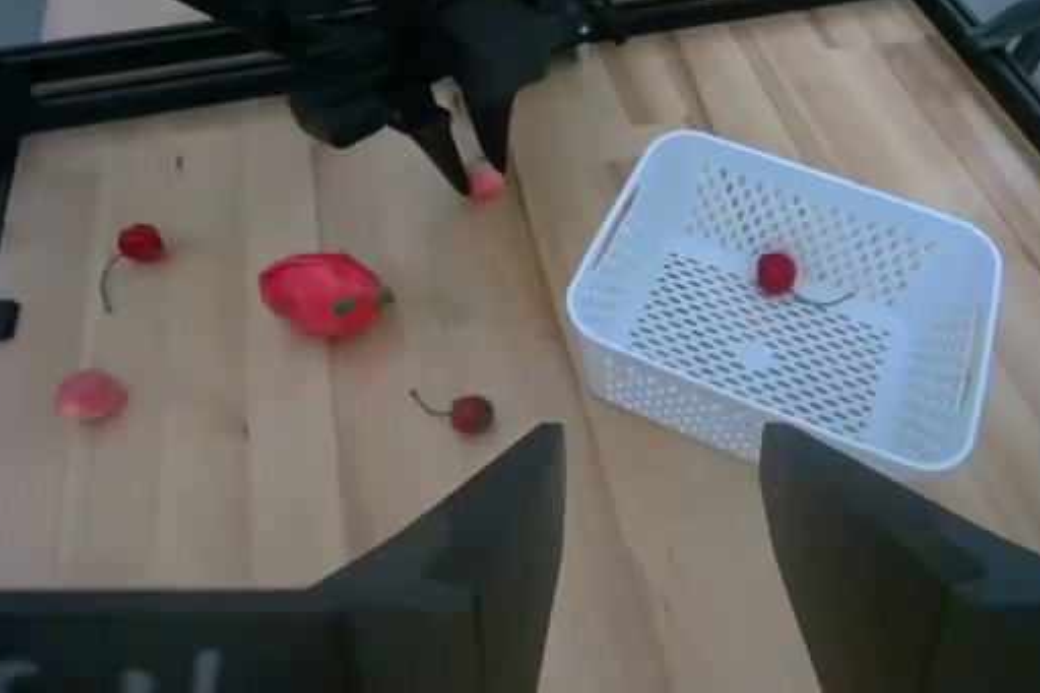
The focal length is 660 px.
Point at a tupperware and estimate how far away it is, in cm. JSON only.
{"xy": [781, 309], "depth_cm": 40.8}
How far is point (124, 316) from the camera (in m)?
0.397
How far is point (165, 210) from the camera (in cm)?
43.8
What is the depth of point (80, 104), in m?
0.469
